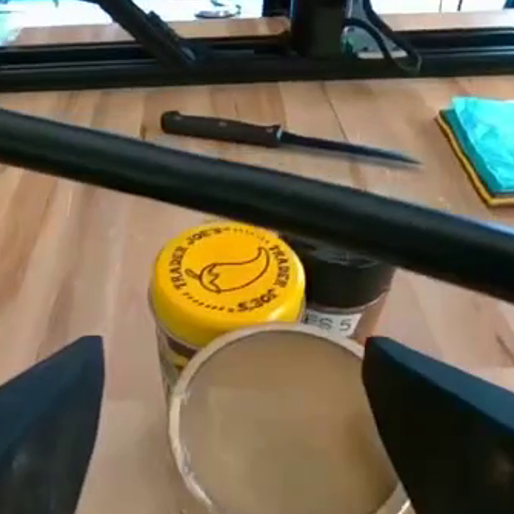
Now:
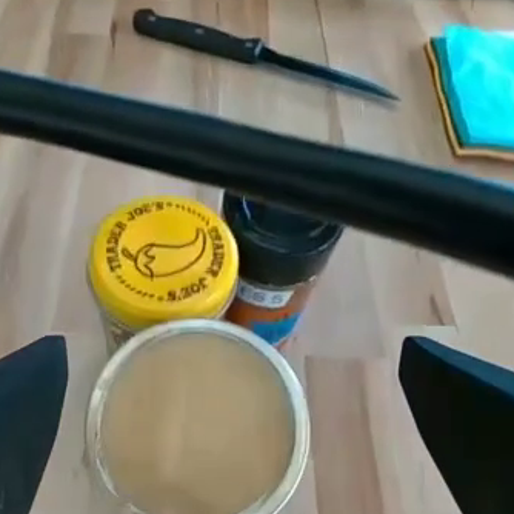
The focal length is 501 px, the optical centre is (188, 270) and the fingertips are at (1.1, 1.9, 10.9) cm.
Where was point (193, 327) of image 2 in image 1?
[268, 328]
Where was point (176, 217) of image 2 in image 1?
[235, 239]
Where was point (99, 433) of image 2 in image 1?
[181, 437]
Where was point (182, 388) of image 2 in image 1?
[266, 389]
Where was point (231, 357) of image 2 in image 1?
[309, 351]
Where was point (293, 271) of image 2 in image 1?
[358, 289]
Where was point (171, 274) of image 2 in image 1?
[238, 288]
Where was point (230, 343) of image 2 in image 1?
[306, 339]
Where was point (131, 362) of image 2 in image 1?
[208, 366]
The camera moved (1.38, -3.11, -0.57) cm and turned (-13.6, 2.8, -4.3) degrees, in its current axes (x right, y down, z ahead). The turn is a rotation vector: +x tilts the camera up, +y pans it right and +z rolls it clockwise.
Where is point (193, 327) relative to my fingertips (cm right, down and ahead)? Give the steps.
Same point in image 1: (268, 328)
Lens distortion: small
With the camera's turn undone = (268, 328) rotated by (13.6, -2.8, 4.3) degrees = (243, 214)
Disparity in y = 214 - 327 = -113 px
Pixels from centre = 214 - 270 = -56 px
Depth = (focal length * move down - pixels from centre * move ahead) / disparity = (501 * (-3.11) - (-56) * (-0.57)) / (-113) = (-1558.11 - 31.92) / (-113) = -1590.03 / (-113) = 14.1 cm
Right of the camera = (x - centre x) * depth / focal length = (193 - 188) * 14.1 / 501 = 0.1 cm
Down from the camera = (y - centre y) * depth / focal length = (327 - 270) * 14.1 / 501 = 1.6 cm
From the fingertips = (right, down, depth) - fingertips = (0.1, 1.6, 14.1) - (1.1, 1.9, 10.9) = (-1.0, -0.3, 3.2) cm
Between the fingers? no
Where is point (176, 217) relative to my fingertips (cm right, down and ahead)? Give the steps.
Same point in image 1: (235, 239)
Lens distortion: small
With the camera's turn undone = (235, 239) rotated by (13.6, -2.8, 4.3) degrees = (219, 119)
Disparity in y = 119 - 217 = -98 px
Pixels from centre = 119 - 270 = -151 px
Depth = (focal length * move down - pixels from centre * move ahead) / disparity = (501 * (-3.11) - (-151) * (-0.57)) / (-98) = (-1558.11 - 86.07) / (-98) = -1644.18 / (-98) = 16.8 cm
Right of the camera = (x - centre x) * depth / focal length = (176 - 188) * 16.8 / 501 = -0.4 cm
Down from the camera = (y - centre y) * depth / focal length = (217 - 270) * 16.8 / 501 = -1.8 cm
From the fingertips = (right, down, depth) - fingertips = (-0.4, -1.8, 16.8) - (1.1, 1.9, 10.9) = (-1.5, -3.7, 5.9) cm
Between the fingers? no
